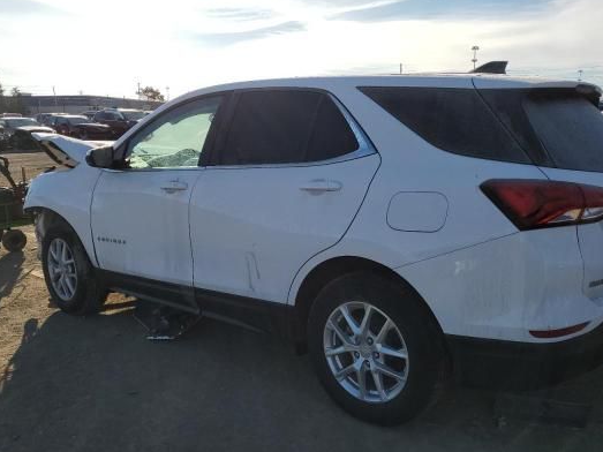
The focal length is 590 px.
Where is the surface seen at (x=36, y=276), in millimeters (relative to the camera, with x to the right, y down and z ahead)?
(-2890, 550, 6561)

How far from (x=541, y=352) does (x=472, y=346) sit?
0.30 meters

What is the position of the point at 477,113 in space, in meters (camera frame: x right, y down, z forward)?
(0.84, -0.54, 2.80)

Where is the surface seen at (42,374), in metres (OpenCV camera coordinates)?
(-1.74, 0.99, 4.01)

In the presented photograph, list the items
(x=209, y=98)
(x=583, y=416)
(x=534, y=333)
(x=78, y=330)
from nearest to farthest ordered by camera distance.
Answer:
(x=534, y=333)
(x=583, y=416)
(x=209, y=98)
(x=78, y=330)

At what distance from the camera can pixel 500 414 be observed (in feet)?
10.3

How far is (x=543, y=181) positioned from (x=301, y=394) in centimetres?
192

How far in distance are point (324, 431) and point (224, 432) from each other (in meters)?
0.54

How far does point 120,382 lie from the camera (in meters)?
3.85

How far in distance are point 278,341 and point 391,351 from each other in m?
1.63

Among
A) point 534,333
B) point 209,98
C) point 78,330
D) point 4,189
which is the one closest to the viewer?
point 534,333

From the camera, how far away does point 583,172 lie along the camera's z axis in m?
2.69

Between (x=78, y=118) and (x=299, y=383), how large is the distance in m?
34.7

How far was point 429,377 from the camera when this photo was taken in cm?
286

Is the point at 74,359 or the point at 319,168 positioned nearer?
the point at 319,168

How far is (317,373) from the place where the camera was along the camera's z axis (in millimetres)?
3364

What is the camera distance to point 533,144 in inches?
105

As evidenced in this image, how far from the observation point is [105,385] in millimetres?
3803

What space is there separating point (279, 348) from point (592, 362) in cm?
224

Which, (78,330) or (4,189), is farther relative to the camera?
(4,189)

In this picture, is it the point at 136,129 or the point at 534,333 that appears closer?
the point at 534,333

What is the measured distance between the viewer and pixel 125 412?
11.3 ft

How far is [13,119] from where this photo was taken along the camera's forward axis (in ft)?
108
